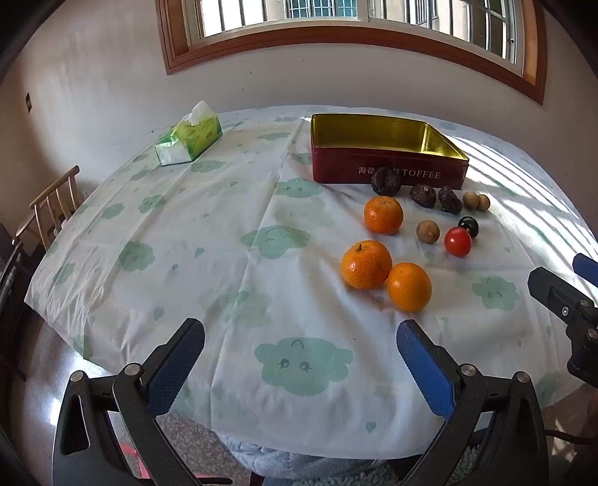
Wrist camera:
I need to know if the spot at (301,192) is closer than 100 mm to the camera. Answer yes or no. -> No.
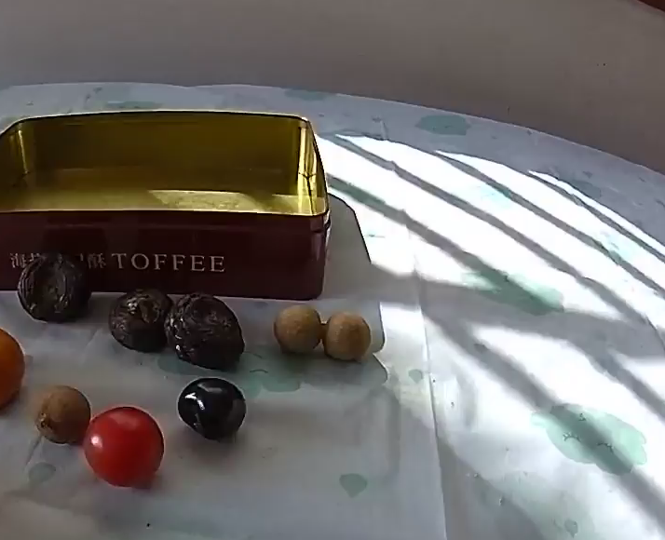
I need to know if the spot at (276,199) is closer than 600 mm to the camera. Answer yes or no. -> Yes.
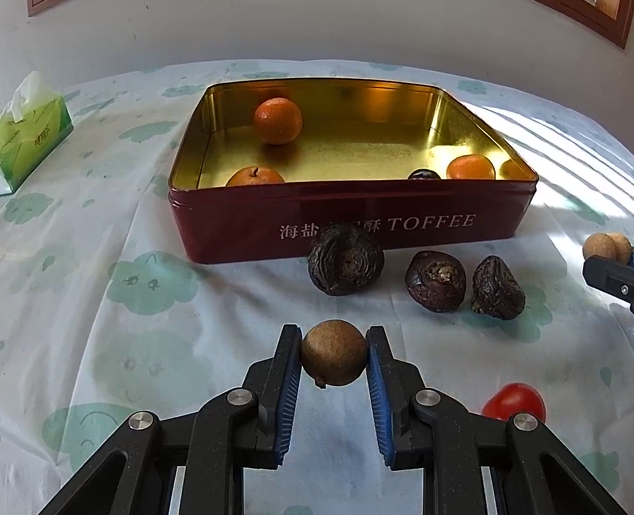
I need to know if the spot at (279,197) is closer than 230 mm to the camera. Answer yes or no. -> Yes.
